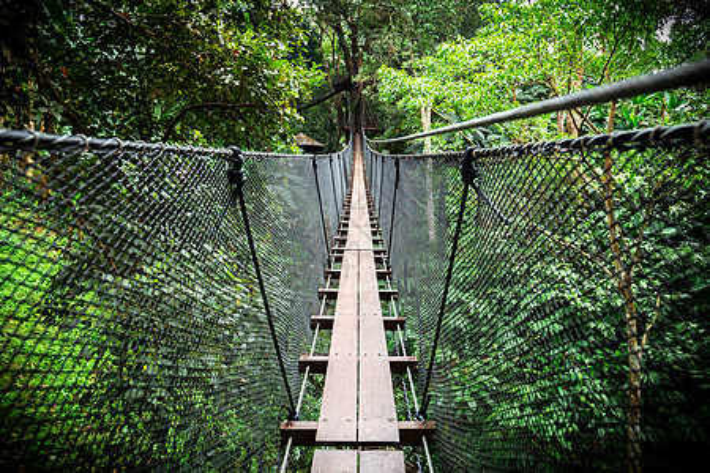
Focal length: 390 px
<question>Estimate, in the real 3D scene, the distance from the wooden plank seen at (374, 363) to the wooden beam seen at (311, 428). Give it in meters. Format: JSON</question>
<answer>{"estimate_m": 0.43}</answer>
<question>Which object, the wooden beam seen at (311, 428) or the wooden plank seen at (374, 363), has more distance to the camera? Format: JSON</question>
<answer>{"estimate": "wooden plank"}</answer>
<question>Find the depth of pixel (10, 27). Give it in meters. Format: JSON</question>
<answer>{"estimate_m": 1.43}</answer>
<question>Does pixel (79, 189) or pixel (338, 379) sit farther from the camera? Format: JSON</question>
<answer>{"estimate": "pixel (338, 379)"}</answer>
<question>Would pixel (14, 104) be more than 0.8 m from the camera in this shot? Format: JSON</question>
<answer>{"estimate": true}</answer>
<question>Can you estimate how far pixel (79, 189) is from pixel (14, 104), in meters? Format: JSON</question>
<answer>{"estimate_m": 1.09}</answer>
